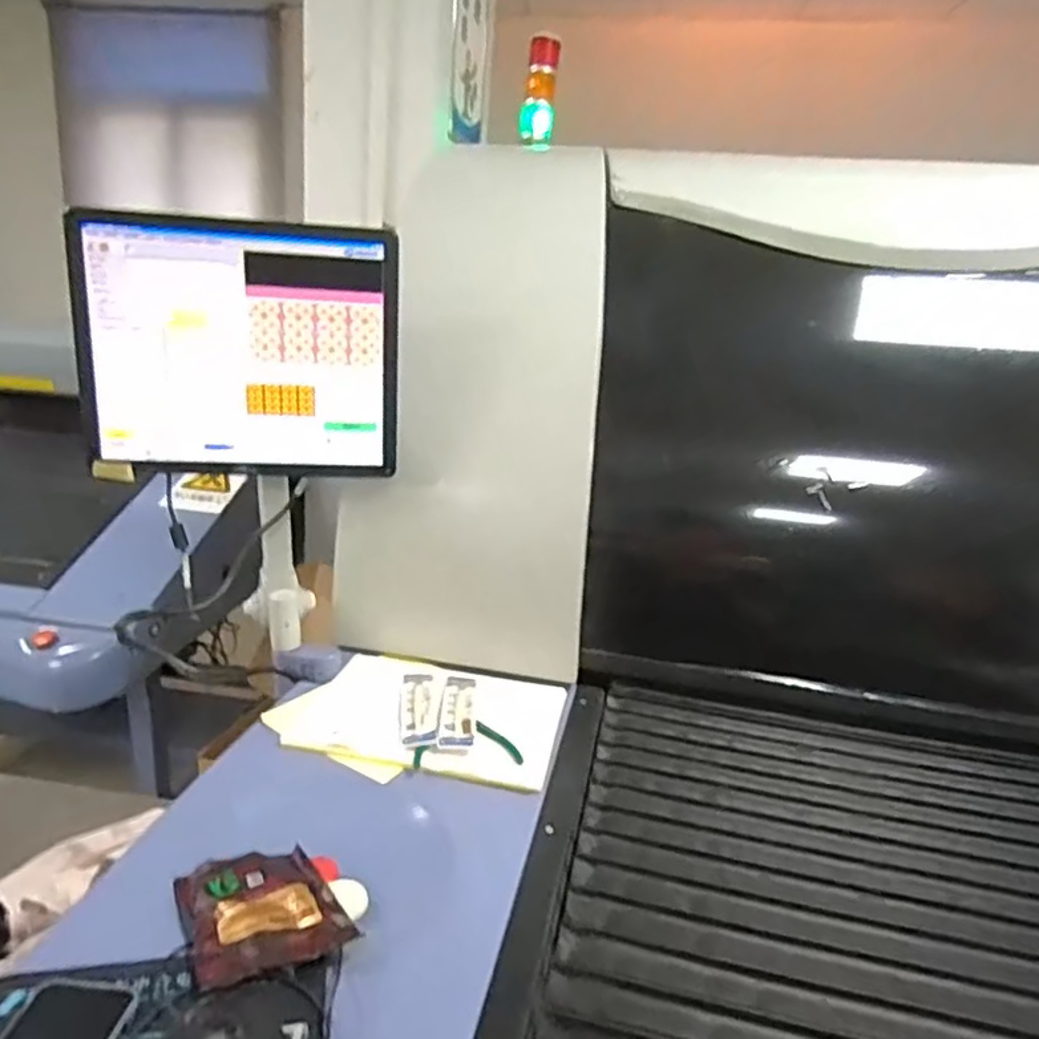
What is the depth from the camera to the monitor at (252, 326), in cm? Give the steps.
Edge pixels: (74, 341), (397, 341)
True span across the line of sight: about 39.5 cm
Apparent span = 397 - 74 = 323 px
Focal length: about 750 px
Distance from the camera = focal length * true span / apparent span = 750 * 39.5 / 323 = 91.7 cm
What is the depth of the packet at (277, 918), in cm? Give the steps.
Edge pixels: (193, 978), (357, 927)
True span across the line of sight: about 15.0 cm
Apparent span = sqrt((357 - 193)^2 + (978 - 927)^2) = 172 px
Distance from the camera = focal length * true span / apparent span = 750 * 15.0 / 172 = 65.4 cm
